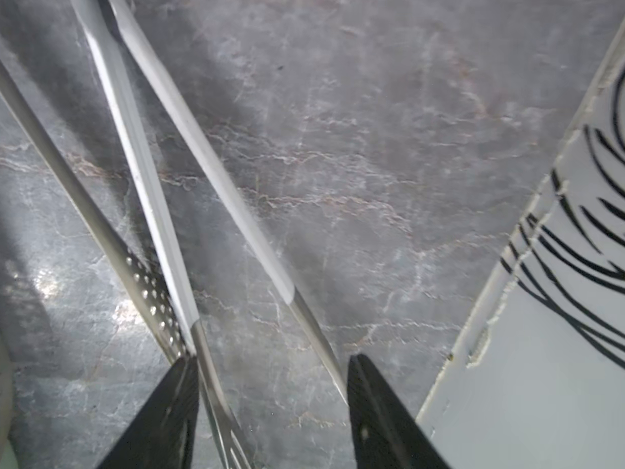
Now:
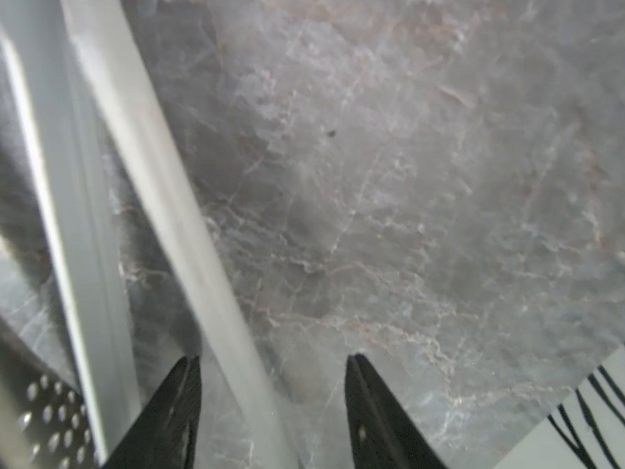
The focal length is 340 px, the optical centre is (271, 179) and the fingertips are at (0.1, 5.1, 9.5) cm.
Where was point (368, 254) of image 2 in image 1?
[324, 145]
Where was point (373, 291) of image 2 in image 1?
[334, 172]
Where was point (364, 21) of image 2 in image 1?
out of view
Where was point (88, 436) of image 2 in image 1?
[170, 309]
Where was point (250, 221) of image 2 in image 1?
[242, 133]
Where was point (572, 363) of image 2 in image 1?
[500, 211]
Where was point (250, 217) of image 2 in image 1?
[242, 131]
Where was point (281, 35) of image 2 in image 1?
[238, 15]
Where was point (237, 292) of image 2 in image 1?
[243, 185]
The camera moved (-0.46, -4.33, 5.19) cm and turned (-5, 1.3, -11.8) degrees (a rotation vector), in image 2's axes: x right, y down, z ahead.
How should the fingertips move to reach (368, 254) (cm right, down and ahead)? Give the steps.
In image 1: (324, 145)
Lens distortion: small
Without the rotation = (324, 145) rotated by (5, -1.3, 11.8) degrees = (326, 126)
Parallax in y = 126 − 254 = -128 px
Pixels from centre = 126 − 179 = -53 px
Depth = (focal length × move down − pixels from centre × move ahead) ÷ parallax = (340 × (-4.33) − (-53) × 5.19) ÷ (-128) = (-1472.2 − (-275.07)) ÷ (-128) = -1197.13 ÷ (-128) = 9.4 cm
Right of the camera ≈ 2.7 cm
Down from the camera ≈ 1.9 cm
Offset = (right, down, depth) − fingertips = (2.7, 1.9, 9.4) − (0.1, 5.1, 9.5) = (2.6, -3.2, -0.1) cm
Between the fingers? no
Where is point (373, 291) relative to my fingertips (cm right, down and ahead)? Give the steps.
In image 1: (334, 172)
Lens distortion: small
Without the rotation = (334, 172) rotated by (5, -1.3, 11.8) degrees = (329, 155)
Parallax in y = 155 − 291 = -136 px
Pixels from centre = 155 − 179 = -24 px
Depth = (focal length × move down − pixels from centre × move ahead) ÷ parallax = (340 × (-4.33) − (-24) × 5.19) ÷ (-136) = (-1472.2 − (-124.56)) ÷ (-136) = -1347.64 ÷ (-136) = 9.9 cm
Right of the camera ≈ 3.0 cm
Down from the camera ≈ 3.0 cm
Offset = (right, down, depth) − fingertips = (3.0, 3.0, 9.9) − (0.1, 5.1, 9.5) = (2.9, -2.1, 0.4) cm
Between the fingers? maybe
